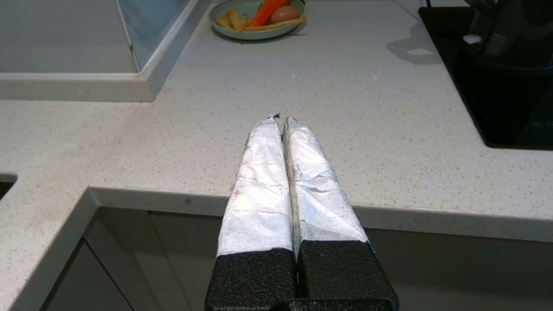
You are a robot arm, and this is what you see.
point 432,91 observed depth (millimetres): 542
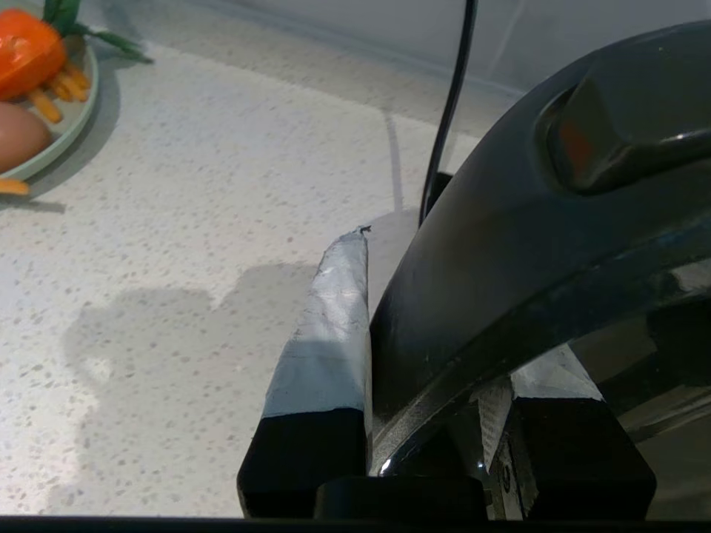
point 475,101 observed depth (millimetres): 396
